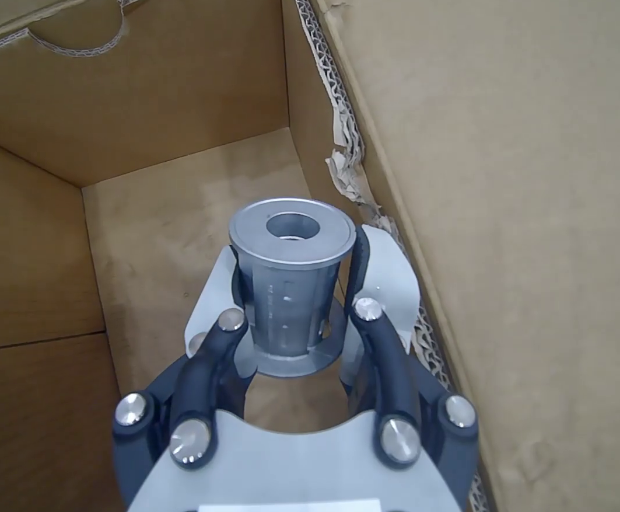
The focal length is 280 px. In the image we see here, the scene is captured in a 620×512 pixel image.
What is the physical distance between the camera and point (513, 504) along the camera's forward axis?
0.096 meters

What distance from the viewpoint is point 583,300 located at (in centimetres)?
9.0

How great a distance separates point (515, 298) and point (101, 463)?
0.985 feet

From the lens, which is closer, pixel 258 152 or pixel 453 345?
pixel 453 345

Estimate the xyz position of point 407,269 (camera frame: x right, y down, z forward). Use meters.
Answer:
(0.034, 0.005, 0.102)

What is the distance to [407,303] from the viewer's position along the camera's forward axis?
0.089 m

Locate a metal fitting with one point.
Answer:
(290, 232)

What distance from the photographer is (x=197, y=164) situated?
0.270 m

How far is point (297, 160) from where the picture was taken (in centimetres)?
26.7

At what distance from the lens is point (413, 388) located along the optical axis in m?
0.071

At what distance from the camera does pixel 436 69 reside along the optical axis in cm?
10.3

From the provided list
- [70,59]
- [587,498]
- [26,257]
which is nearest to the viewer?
[587,498]

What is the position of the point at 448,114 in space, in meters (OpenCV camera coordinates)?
(0.053, -0.054, 0.102)

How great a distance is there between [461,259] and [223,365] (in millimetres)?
85

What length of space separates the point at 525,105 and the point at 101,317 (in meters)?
0.335

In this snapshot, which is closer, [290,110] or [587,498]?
[587,498]

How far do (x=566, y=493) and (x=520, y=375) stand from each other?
0.043 meters

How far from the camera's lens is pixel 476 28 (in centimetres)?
9.9
